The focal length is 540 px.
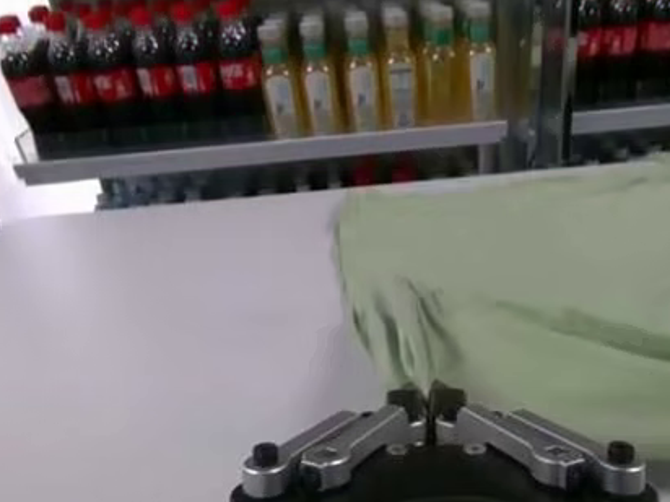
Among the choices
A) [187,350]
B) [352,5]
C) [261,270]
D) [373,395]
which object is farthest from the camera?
[352,5]

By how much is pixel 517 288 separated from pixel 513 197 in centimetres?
13.6

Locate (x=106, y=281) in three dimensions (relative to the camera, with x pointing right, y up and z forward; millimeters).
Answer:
(-169, -23, 418)

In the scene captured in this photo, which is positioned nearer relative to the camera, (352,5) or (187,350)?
(187,350)

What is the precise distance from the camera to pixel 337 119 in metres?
0.976

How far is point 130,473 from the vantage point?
0.253 metres

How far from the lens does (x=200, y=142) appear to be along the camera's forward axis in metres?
0.997

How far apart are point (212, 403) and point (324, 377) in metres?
0.060

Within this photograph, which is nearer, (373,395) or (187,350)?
(373,395)

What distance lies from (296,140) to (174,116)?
0.722ft

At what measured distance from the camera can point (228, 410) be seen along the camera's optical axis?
281mm

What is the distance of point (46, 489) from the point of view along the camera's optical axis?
251 millimetres

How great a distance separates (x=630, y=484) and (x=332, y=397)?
16.0 centimetres

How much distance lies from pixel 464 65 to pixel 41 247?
738 millimetres

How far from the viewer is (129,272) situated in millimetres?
430

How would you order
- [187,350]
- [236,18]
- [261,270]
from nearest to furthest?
[187,350]
[261,270]
[236,18]

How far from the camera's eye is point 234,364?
1.027 feet

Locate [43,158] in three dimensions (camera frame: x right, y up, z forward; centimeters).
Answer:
(-51.9, 16.5, 102.2)

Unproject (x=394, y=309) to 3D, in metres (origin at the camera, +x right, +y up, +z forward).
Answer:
(0.035, -0.034, 0.307)

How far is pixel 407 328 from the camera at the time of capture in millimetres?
282

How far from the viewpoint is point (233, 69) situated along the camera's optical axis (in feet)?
3.096

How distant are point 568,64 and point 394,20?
0.992 feet
